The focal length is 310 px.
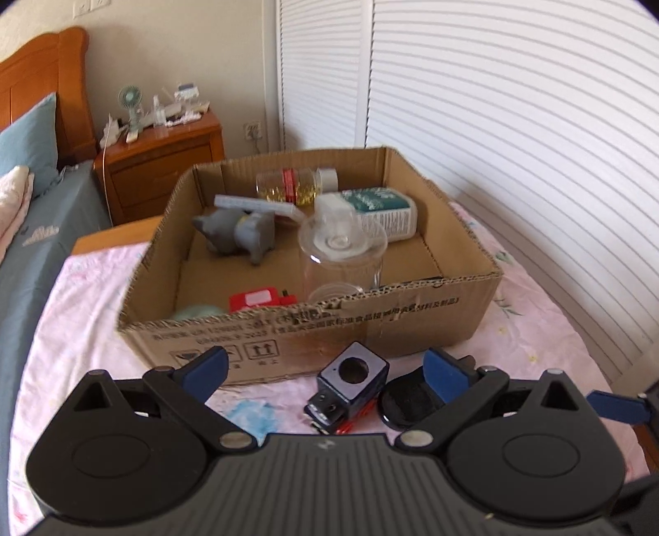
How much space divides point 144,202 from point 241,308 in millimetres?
1009

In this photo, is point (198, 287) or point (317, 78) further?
point (317, 78)

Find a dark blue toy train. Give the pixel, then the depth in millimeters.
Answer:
(350,390), 161 millimeters

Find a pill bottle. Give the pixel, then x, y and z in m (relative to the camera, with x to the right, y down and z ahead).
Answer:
(295, 186), at (-0.034, -0.101, 0.331)

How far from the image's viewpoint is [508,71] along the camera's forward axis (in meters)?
0.315

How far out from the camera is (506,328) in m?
0.241

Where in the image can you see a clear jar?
(342, 256)

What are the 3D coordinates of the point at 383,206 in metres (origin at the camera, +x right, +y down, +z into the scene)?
(0.051, -0.063, 0.266)

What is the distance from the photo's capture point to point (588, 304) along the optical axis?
32.3cm

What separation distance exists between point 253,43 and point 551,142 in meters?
1.319

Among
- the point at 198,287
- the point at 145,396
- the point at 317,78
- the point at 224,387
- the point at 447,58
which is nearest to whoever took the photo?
the point at 145,396

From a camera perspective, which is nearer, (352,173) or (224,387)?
(224,387)

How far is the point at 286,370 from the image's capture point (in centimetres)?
20.5

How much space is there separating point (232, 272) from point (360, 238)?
0.148m

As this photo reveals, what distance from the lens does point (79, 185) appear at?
0.703 m

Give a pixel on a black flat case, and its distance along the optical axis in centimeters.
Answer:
(408, 406), 19.0 centimeters

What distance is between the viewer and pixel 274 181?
32.9 centimetres

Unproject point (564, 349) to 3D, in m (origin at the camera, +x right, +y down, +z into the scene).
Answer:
(0.221, 0.067, 0.215)

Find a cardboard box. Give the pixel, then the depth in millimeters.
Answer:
(412, 313), 187 millimeters

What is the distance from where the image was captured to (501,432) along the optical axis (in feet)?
0.176

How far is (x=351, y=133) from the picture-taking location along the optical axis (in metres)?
0.821

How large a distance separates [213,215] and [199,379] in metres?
0.200

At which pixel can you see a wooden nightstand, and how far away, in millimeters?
(165, 153), 882 millimeters
